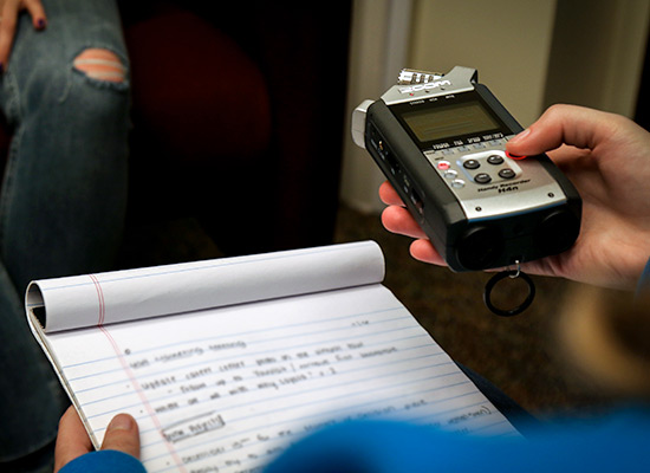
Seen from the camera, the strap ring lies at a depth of 70 cm.
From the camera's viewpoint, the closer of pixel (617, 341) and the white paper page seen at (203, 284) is pixel (617, 341).
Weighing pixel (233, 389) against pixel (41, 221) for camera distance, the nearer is pixel (233, 389).
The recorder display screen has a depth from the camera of 71 cm.
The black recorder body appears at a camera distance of 67 cm.
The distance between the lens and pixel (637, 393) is 43 cm.
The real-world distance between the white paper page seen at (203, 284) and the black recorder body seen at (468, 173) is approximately 16 cm.
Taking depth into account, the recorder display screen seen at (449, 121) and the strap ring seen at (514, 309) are 12 cm apart.
